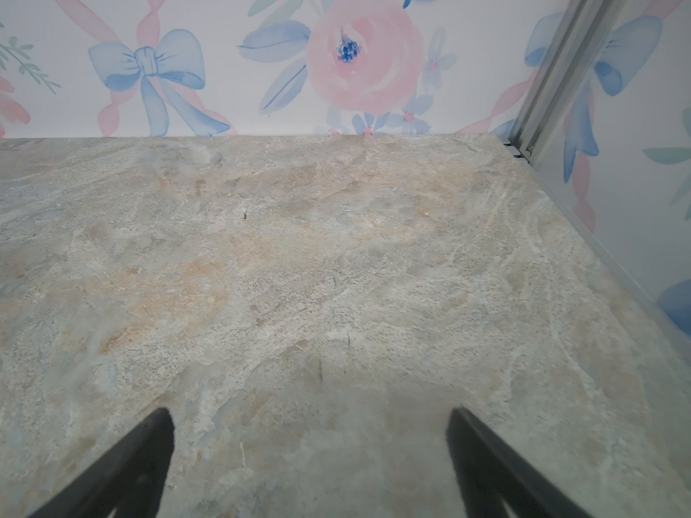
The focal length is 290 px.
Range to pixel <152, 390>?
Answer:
The depth is 6.6 in.
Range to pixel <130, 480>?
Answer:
The depth is 2.7 in.
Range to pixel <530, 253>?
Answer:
The depth is 10.0 in.
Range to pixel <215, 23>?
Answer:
The depth is 12.8 in.
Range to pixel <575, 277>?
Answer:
The depth is 9.4 in.
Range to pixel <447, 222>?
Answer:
The depth is 10.9 in.
